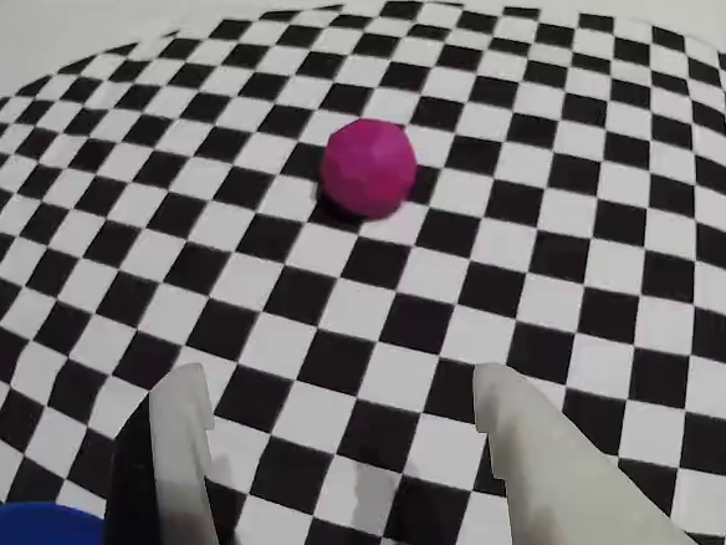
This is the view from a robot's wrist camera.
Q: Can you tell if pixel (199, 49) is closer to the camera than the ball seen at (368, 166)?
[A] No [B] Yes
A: A
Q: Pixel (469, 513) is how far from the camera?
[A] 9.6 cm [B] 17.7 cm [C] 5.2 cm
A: B
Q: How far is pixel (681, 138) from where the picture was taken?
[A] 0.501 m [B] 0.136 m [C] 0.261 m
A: C
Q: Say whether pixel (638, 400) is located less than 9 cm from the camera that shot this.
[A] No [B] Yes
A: A
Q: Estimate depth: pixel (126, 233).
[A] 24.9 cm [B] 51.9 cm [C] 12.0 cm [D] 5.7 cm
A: A
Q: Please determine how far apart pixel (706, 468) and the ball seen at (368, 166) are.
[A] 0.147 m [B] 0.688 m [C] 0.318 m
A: A
